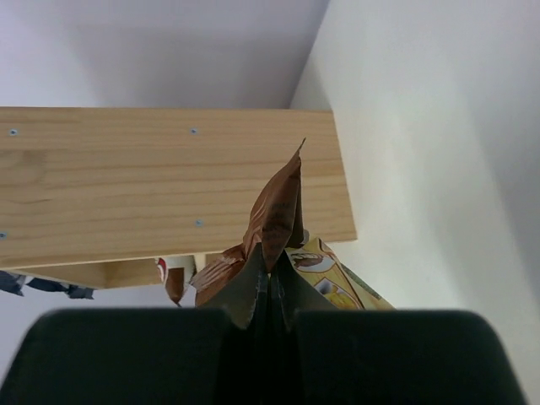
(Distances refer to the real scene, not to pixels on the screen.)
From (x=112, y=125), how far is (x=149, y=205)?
0.119 metres

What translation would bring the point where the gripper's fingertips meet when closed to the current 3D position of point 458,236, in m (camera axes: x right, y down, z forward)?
(0.153, 0.006, 0.118)

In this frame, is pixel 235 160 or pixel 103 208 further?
pixel 235 160

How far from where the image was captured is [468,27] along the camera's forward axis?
0.807 feet

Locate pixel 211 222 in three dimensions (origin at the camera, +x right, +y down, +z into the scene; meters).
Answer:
(-0.077, 0.020, 0.413)

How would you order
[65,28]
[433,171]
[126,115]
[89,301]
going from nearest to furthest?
[433,171]
[126,115]
[65,28]
[89,301]

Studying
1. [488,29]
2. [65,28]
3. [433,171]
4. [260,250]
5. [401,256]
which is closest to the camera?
[260,250]

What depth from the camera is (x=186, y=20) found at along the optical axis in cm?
49.9

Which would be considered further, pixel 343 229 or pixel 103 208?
pixel 343 229

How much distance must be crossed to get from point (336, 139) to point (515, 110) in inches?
11.07

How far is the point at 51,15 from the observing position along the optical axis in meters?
0.465

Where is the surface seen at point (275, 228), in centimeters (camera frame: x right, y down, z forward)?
(0.1, 0.8, 12.4)

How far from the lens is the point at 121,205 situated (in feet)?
1.299

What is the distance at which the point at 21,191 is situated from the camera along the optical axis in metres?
0.378

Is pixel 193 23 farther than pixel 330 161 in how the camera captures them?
Yes

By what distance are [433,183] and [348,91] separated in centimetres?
20.6

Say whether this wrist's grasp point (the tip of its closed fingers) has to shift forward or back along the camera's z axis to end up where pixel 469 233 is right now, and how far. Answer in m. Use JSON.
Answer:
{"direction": "forward", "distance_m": 0.107}

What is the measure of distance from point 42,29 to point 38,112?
17.0cm

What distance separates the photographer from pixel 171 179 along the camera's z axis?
418mm

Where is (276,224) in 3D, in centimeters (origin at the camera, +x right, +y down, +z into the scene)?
(0.1, 0.7, 12.4)

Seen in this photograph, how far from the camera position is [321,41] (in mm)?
528

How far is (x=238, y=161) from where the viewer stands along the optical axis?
44.4 cm

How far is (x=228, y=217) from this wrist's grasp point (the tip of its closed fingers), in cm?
27.5

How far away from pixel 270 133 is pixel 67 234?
0.283 m

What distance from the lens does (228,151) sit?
1.459 feet

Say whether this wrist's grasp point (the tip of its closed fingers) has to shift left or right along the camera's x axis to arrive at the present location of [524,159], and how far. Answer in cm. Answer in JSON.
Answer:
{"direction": "right", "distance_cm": 16.3}

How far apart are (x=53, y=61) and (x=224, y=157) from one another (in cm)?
35.8
